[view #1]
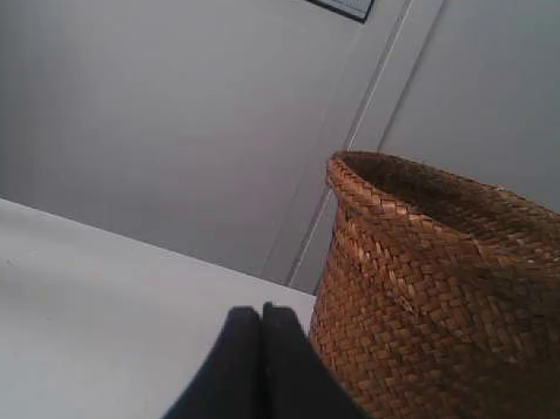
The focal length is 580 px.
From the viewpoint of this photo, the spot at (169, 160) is 104.9 centimetres away.
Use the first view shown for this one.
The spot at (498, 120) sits 108.8 centimetres from the camera.
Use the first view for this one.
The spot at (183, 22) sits 98.3 centimetres from the camera.
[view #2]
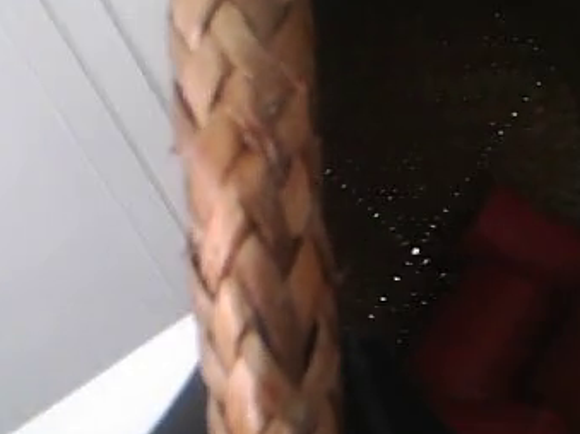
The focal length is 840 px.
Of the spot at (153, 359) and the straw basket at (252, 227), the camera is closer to the straw basket at (252, 227).
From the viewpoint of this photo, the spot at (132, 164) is 109.4 centimetres away.
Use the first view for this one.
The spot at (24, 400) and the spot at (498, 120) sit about 94.8 centimetres from each other.
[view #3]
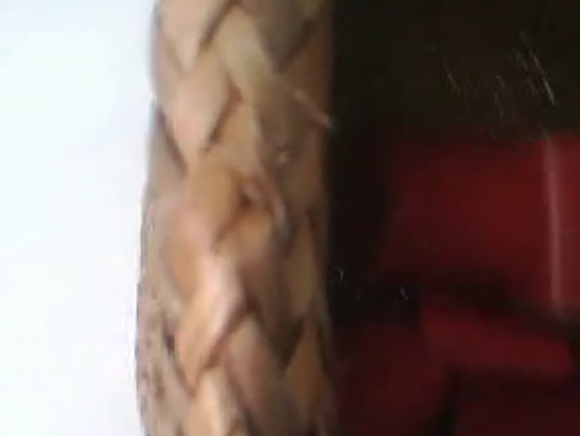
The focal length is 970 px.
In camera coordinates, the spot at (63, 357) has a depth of 44.2 centimetres.
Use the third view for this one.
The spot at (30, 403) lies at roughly 42.4 centimetres from the camera.
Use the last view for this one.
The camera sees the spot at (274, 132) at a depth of 7.2 centimetres.
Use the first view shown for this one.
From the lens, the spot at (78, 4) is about 95.1 centimetres away.
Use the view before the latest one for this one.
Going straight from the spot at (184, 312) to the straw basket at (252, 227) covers 116.0 centimetres.
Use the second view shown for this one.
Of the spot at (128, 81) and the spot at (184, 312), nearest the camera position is the spot at (128, 81).
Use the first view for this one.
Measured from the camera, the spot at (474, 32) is 104.0 centimetres away.
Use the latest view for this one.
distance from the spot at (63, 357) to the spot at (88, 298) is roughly 3.7 centimetres
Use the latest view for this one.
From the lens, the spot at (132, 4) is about 67.7 centimetres away.
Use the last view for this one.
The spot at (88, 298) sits 46.9 centimetres from the camera.
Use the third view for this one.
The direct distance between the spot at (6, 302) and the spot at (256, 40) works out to 42.5 centimetres.
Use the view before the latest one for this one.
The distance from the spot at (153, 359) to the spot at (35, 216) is 39.3 centimetres.
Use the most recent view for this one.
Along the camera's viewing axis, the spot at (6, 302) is 47.1 centimetres out.
